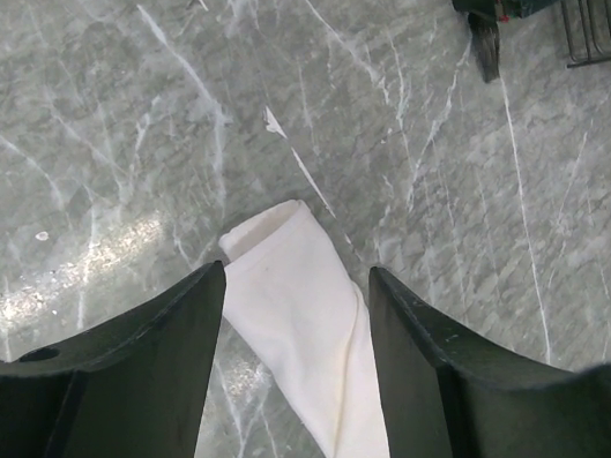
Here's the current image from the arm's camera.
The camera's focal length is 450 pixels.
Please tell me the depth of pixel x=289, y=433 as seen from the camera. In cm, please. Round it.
It's 34 cm away.
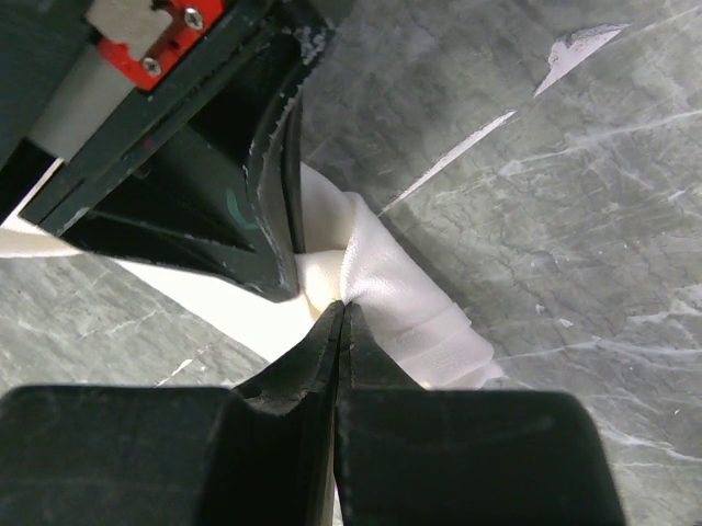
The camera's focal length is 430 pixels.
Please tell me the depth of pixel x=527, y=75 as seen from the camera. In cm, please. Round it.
It's 14 cm away.
